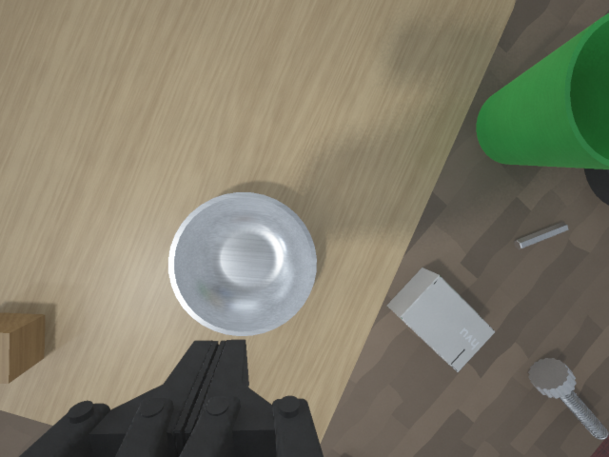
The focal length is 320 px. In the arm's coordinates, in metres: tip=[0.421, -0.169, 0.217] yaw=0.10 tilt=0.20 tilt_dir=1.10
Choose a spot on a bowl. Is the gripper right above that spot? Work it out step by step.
Bowl: at (243, 264)
Going straight down, the gripper lands at: (247, 269)
Offset right in the picture ≈ -0.003 m
Offset up in the picture ≈ 0.004 m
Picture right, in the arm's axes = (cos(yaw), sin(yaw)) = (cos(0.10), sin(0.10)) = (0.995, 0.100)
Picture up, in the arm's axes = (-sin(yaw), cos(yaw)) = (-0.100, 0.995)
Move = offset right × picture right + offset up × picture up = -0.003 × (0.995, 0.100) + 0.004 × (-0.100, 0.995) = (-0.003, 0.004) m
Target = tip + move = (0.421, -0.169) + (-0.003, 0.004) = (0.418, -0.165) m
Length of the move = √((-0.003)² + 0.004²) = 0.005 m
Lined up (within 0.02 m)? 0.005 < 0.02, so yes
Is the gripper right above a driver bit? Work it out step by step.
Driver bit: at (540, 235)
Going straight down, the gripper lands at: (247, 269)
Offset right in the picture ≈ 0.227 m
Offset up in the picture ≈ 0.017 m
Picture right, in the arm's axes = (cos(yaw), sin(yaw)) = (cos(0.10), sin(0.10)) = (0.995, 0.100)
Picture up, in the arm's axes = (-sin(yaw), cos(yaw)) = (-0.100, 0.995)
Move = offset right × picture right + offset up × picture up = 0.227 × (0.995, 0.100) + 0.017 × (-0.100, 0.995) = (0.224, 0.040) m
Target = tip + move = (0.421, -0.169) + (0.224, 0.040) = (0.645, -0.129) m
Length of the move = √(0.224² + 0.040²) = 0.228 m
Lined up (within 0.02 m)? 0.228 ≥ 0.02, so no
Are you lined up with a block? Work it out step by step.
Block: at (20, 344)
Going straight down, the gripper lands at: (247, 269)
Offset right in the picture ≈ -0.137 m
Offset up in the picture ≈ -0.036 m
Picture right, in the arm's axes = (cos(yaw), sin(yaw)) = (cos(0.10), sin(0.10)) = (0.995, 0.100)
Picture up, in the arm's axes = (-sin(yaw), cos(yaw)) = (-0.100, 0.995)
Move = offset right × picture right + offset up × picture up = -0.137 × (0.995, 0.100) + (-0.036) × (-0.100, 0.995) = (-0.133, -0.050) m
Target = tip + move = (0.421, -0.169) + (-0.133, -0.050) = (0.288, -0.219) m
Length of the move = √((-0.133)² + (-0.050)²) = 0.142 m
Lined up (within 0.02 m)? 0.142 ≥ 0.02, so no
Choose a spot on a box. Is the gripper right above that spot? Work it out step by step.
Box: at (441, 318)
Going straight down, the gripper lands at: (247, 269)
Offset right in the picture ≈ 0.135 m
Offset up in the picture ≈ -0.037 m
Picture right, in the arm's axes = (cos(yaw), sin(yaw)) = (cos(0.10), sin(0.10)) = (0.995, 0.100)
Picture up, in the arm's axes = (-sin(yaw), cos(yaw)) = (-0.100, 0.995)
Move = offset right × picture right + offset up × picture up = 0.135 × (0.995, 0.100) + (-0.037) × (-0.100, 0.995) = (0.138, -0.023) m
Target = tip + move = (0.421, -0.169) + (0.138, -0.023) = (0.559, -0.192) m
Length of the move = √(0.138² + (-0.023)²) = 0.140 m
Lined up (within 0.02 m)? 0.140 ≥ 0.02, so no
